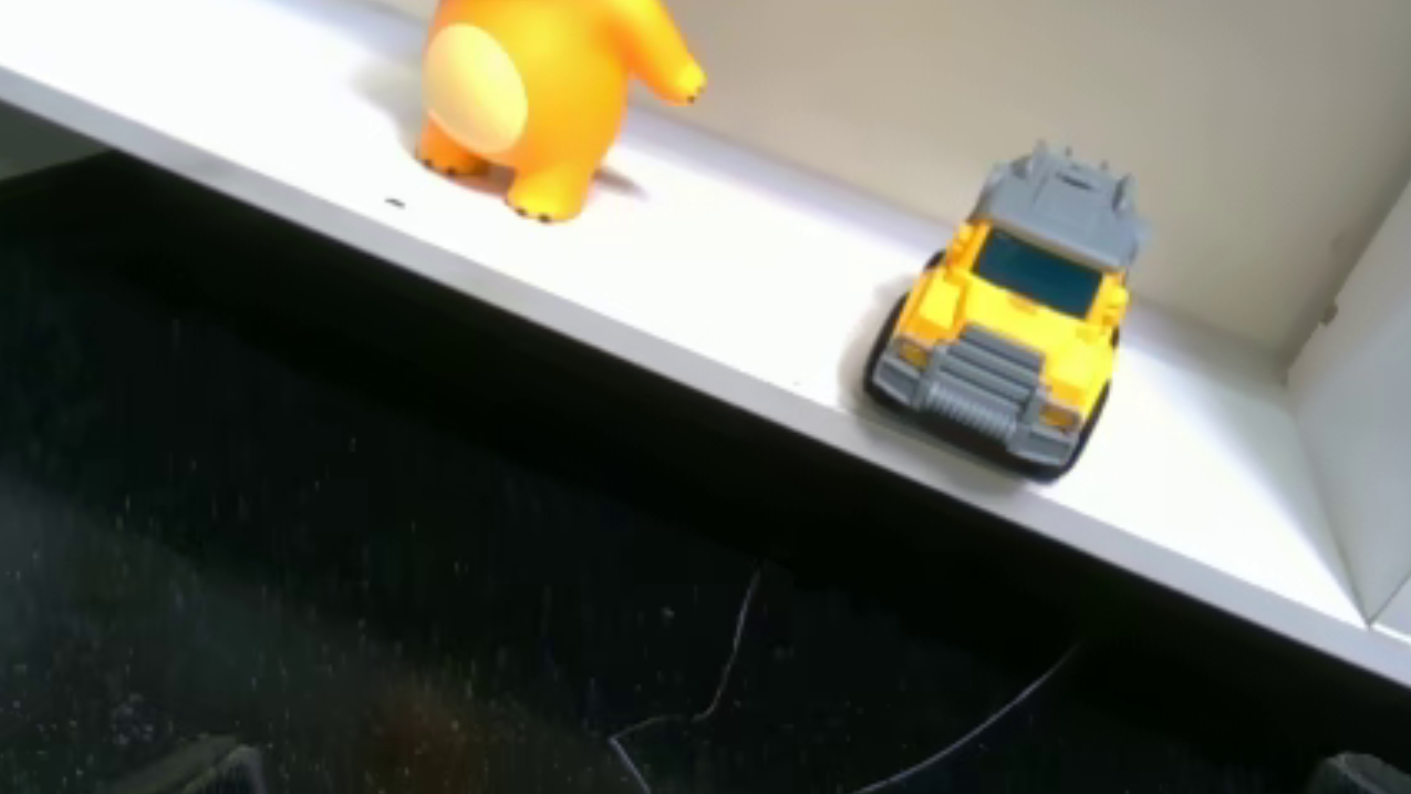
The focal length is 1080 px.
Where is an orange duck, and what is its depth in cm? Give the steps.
Pixel: (536, 44)
Edges: (426, 58), (695, 58)
Size in pixels = 695 − 426 = 269 px
Real size ≈ 8.3 cm
Distance = focal length × real size / size in pixels = 1080 × 8.3 / 269 = 33.3 cm
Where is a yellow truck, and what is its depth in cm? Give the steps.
Pixel: (1014, 307)
Edges: (935, 257), (1118, 344)
Size in pixels = √((1118 − 935)² + (344 − 257)²) = 203 px
Real size ≈ 5.4 cm
Distance = focal length × real size / size in pixels = 1080 × 5.4 / 203 = 28.7 cm
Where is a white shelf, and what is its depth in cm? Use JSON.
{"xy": [775, 393], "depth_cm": 31.0}
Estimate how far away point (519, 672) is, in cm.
32.0
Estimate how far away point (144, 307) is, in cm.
42.2
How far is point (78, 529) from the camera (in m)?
0.316
